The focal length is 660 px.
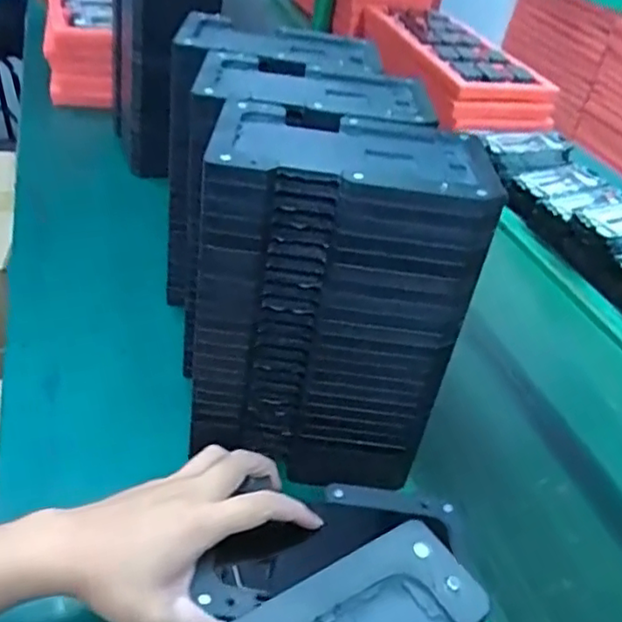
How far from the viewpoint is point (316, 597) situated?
0.752 feet

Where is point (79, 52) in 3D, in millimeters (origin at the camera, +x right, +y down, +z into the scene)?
(-377, -421, 1068)

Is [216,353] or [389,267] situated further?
[216,353]

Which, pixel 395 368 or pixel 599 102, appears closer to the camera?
pixel 395 368

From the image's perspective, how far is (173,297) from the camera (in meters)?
0.733

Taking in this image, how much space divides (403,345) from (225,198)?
0.166 m

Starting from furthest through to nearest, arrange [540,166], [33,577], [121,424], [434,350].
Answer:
[121,424] > [540,166] > [434,350] > [33,577]

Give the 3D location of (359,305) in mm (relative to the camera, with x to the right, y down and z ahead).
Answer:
(34, -4, 454)

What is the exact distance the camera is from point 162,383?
49.23 inches

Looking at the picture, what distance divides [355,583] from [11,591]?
252 millimetres

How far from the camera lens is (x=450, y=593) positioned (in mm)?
237

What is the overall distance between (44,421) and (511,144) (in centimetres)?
102.3

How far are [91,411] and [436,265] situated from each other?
3.348 ft

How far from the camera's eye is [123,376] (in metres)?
1.238

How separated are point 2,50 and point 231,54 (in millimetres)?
2146

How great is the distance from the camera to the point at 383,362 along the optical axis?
1.588 feet

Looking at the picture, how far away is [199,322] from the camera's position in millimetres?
463

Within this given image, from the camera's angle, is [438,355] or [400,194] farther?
[438,355]

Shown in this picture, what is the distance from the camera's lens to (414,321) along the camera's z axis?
0.462 meters

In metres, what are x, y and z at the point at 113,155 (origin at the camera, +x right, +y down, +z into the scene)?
(-0.333, -0.263, 1.104)

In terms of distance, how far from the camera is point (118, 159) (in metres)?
1.097

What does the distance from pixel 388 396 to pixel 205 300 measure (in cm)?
15.8

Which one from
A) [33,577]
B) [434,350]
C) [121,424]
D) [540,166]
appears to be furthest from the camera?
[121,424]
